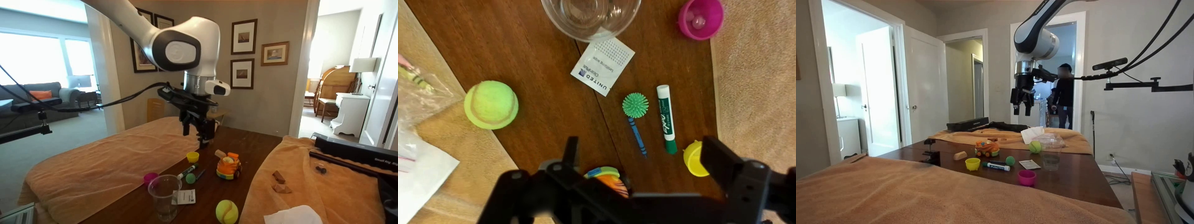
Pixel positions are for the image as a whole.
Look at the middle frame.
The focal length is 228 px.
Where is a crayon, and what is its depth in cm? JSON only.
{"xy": [637, 137], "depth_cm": 37.2}
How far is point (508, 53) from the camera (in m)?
0.32
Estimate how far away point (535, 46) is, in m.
0.32
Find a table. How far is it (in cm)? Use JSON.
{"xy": [544, 99], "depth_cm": 34.3}
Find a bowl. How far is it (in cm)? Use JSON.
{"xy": [691, 157], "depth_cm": 39.2}
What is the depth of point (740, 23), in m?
0.35
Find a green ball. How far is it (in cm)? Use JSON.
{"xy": [636, 105], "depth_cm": 33.5}
